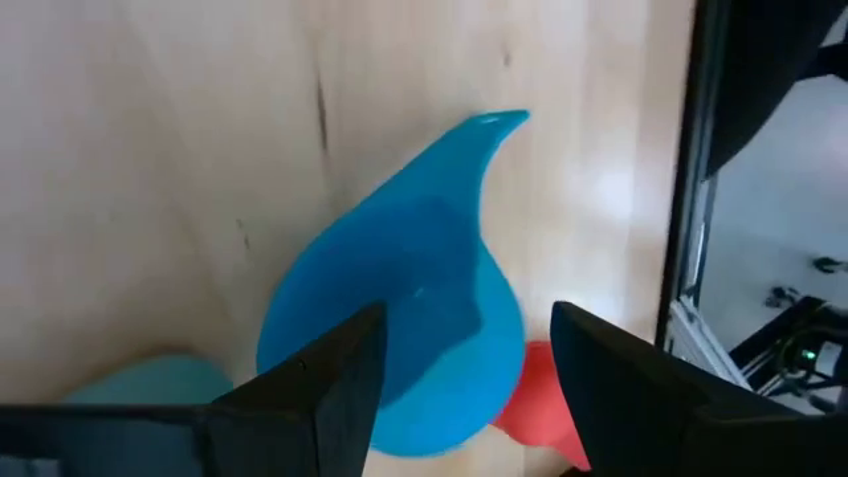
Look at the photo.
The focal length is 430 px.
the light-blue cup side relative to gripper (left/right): left
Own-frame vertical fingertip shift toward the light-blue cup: up
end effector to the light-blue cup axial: 1.2 in
